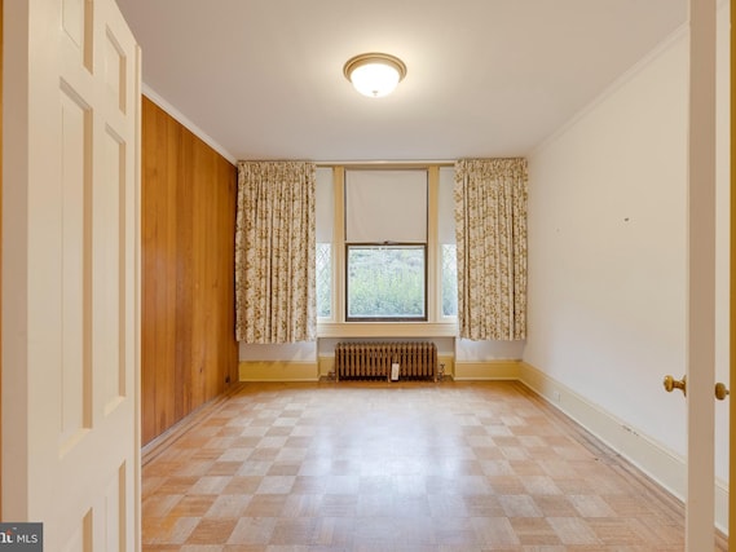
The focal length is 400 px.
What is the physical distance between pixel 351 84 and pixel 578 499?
3.17 meters

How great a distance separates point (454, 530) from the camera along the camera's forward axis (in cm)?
206

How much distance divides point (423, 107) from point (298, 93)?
107 cm

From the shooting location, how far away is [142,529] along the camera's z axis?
2070mm

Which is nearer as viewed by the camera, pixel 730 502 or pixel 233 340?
pixel 730 502

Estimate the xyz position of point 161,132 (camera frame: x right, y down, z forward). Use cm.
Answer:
(-170, -118, 325)

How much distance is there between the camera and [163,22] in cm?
224

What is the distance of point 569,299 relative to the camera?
381 cm

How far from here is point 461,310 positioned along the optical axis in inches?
195

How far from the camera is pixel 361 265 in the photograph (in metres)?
5.25

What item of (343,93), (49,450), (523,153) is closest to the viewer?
(49,450)

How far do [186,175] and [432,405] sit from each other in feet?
11.0

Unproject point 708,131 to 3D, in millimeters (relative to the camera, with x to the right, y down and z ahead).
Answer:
(851, -362, 991)

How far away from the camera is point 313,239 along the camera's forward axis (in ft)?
16.5

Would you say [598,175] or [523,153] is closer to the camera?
[598,175]

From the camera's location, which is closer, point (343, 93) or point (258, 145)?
point (343, 93)

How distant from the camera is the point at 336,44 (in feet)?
8.13

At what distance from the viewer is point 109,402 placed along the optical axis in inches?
41.0

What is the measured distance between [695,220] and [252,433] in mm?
3364

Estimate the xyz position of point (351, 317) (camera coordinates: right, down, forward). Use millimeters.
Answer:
(-221, 546, 5210)

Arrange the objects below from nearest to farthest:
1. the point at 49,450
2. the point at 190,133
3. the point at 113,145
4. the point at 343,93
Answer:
1. the point at 49,450
2. the point at 113,145
3. the point at 343,93
4. the point at 190,133

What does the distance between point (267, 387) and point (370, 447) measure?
2232 mm

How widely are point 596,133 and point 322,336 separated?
367 centimetres
